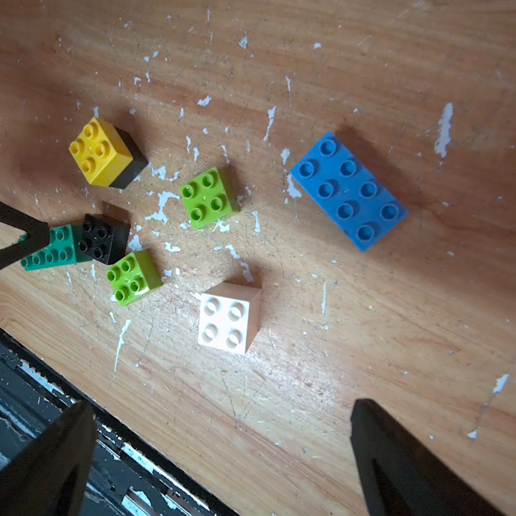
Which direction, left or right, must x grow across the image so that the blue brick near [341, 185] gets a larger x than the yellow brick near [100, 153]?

Right.

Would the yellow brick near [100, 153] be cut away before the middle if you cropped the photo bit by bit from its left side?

Yes.

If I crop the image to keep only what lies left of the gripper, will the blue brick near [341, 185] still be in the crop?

No.

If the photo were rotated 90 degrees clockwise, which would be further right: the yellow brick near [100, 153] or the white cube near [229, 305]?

The yellow brick.

